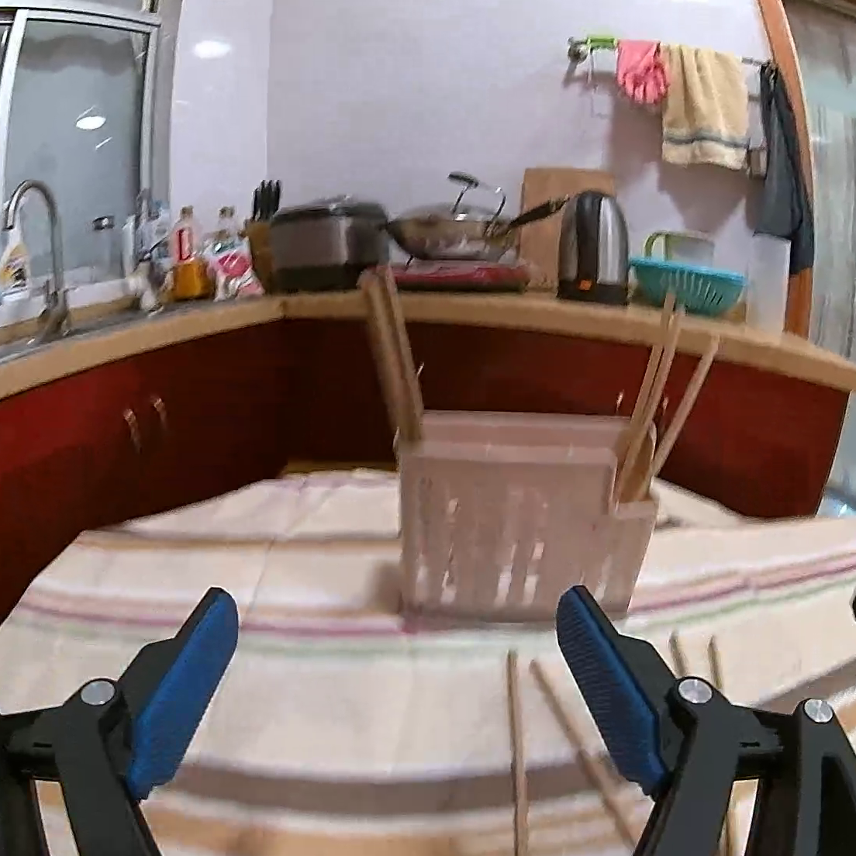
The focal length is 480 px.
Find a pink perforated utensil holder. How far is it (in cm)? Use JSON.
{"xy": [509, 516], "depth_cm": 29.7}
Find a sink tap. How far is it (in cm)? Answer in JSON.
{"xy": [56, 324], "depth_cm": 86.0}
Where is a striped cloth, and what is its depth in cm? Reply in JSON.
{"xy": [332, 824], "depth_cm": 20.1}
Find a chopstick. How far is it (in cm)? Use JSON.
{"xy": [513, 660], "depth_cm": 31.0}
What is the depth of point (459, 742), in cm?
25.2
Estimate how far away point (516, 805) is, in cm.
20.7
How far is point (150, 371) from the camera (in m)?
0.700
